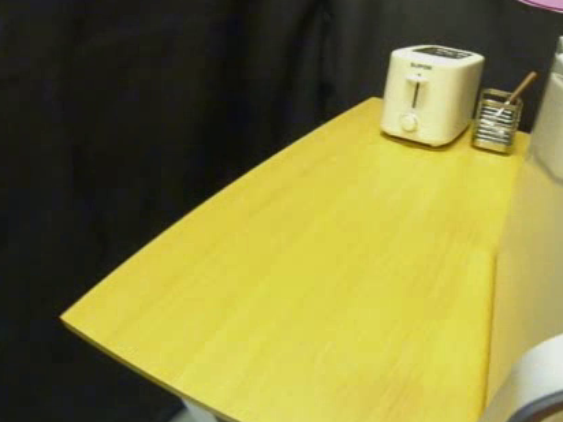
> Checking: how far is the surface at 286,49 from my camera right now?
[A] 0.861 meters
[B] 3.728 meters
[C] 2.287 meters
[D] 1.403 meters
[A] 0.861 meters
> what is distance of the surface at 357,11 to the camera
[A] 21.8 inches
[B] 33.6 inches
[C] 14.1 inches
[B] 33.6 inches
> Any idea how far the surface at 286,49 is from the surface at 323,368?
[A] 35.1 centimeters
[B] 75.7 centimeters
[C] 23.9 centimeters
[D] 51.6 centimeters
[B] 75.7 centimeters
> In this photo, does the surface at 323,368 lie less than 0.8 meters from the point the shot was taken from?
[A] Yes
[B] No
[A] Yes
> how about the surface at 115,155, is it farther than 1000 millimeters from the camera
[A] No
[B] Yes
[A] No
